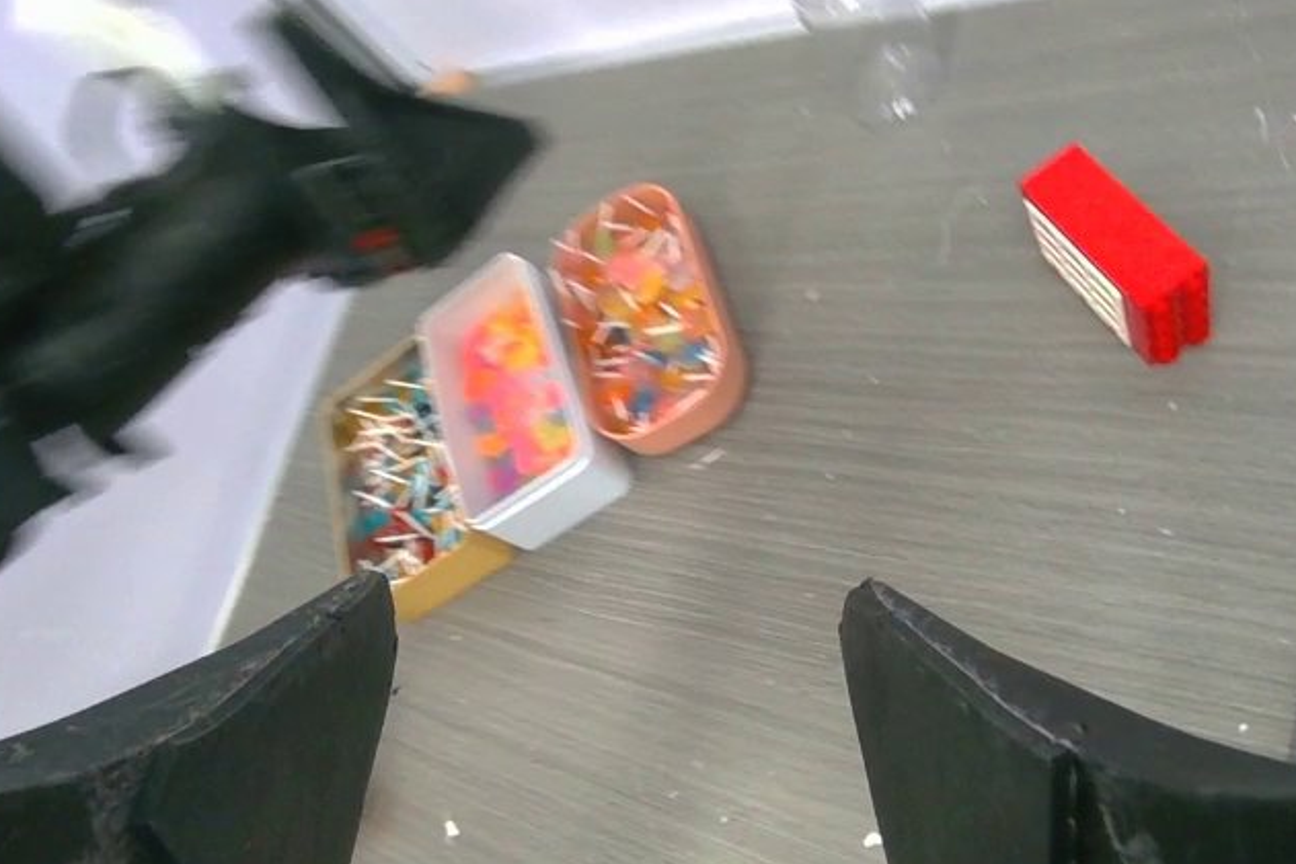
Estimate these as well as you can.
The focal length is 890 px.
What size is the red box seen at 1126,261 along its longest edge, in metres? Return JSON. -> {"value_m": 0.116}
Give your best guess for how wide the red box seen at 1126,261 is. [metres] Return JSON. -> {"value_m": 0.048}
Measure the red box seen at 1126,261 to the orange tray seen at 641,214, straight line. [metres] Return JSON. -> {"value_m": 0.311}
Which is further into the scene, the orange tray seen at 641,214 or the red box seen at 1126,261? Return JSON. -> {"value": "orange tray"}
